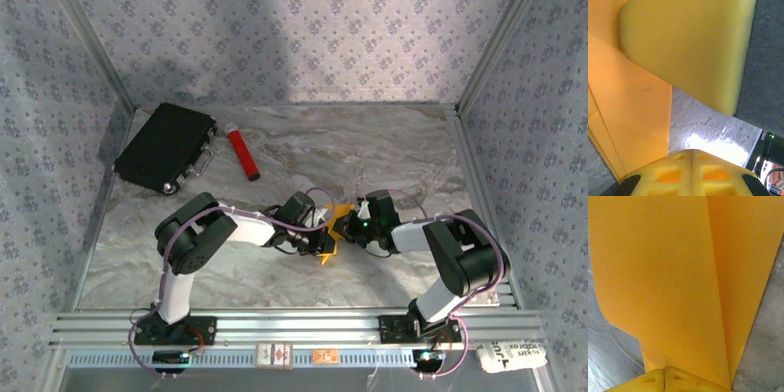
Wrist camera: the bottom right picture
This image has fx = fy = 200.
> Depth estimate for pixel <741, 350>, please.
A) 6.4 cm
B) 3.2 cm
A
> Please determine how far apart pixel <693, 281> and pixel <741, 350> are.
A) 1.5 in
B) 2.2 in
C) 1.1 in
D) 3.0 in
C
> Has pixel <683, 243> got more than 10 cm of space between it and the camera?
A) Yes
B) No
B
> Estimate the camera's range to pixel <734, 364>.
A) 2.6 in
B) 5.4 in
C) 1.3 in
A
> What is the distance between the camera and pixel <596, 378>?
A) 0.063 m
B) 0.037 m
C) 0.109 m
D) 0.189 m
D
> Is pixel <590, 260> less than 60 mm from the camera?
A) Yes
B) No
B
